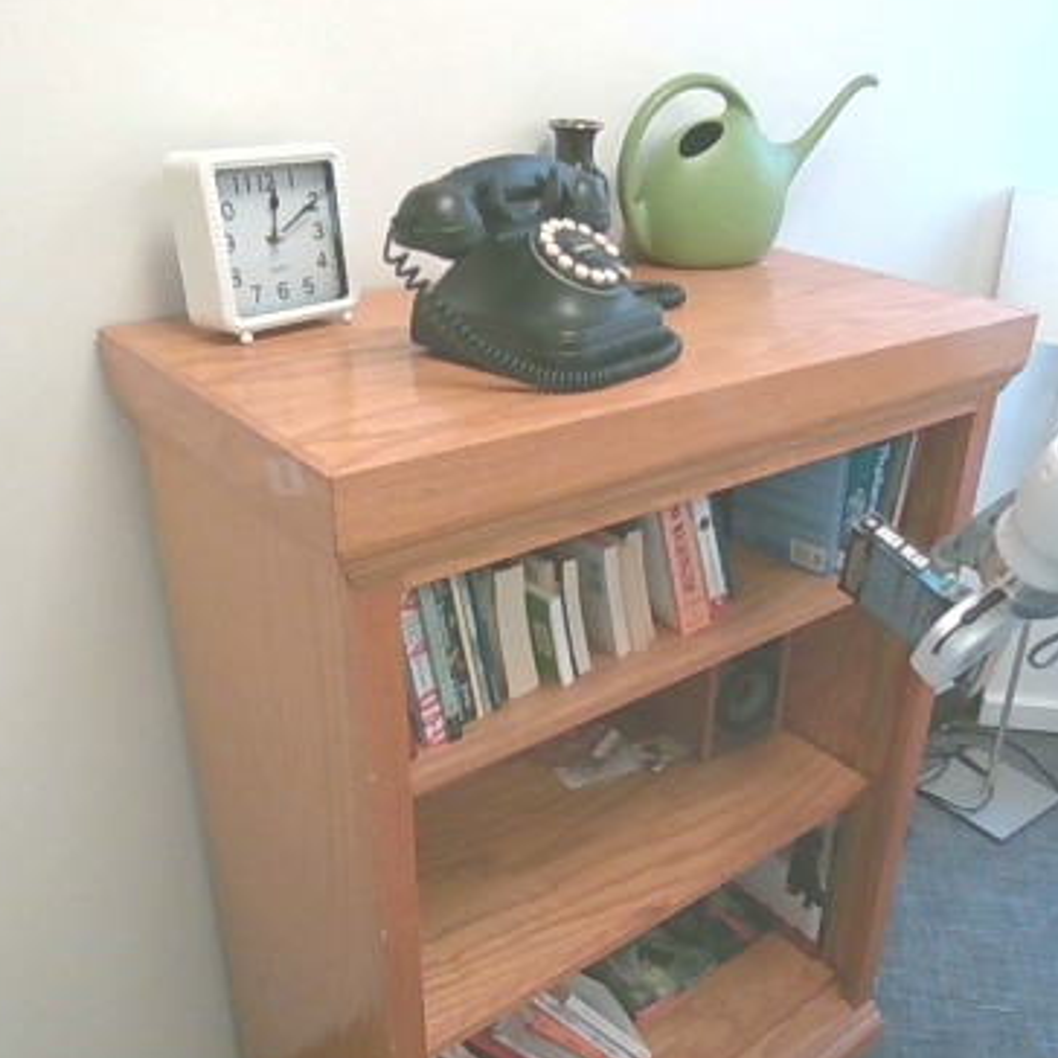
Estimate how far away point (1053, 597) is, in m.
0.90
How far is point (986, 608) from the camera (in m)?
0.93
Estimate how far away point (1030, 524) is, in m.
0.86
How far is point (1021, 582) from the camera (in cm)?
90.3
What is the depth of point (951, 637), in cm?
93.1
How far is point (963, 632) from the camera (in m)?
0.94
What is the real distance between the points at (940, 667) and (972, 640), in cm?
3.8
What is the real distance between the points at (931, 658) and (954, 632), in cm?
4.1
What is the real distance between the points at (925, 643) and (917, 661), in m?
0.03
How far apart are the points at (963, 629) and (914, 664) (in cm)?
7.3
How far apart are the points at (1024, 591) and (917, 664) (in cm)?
11.5
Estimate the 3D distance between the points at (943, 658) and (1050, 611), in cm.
9.1
